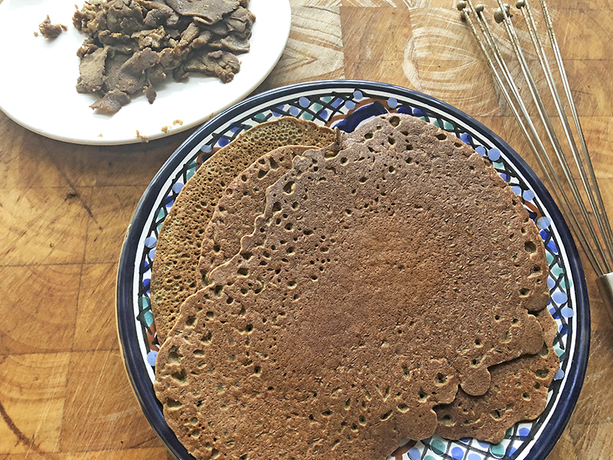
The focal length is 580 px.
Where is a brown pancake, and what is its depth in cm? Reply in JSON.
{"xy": [203, 205], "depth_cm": 31.5}
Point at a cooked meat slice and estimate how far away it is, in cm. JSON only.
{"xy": [214, 64], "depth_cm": 36.4}
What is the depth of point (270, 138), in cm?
32.9
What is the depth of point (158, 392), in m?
0.283
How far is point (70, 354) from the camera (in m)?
0.320
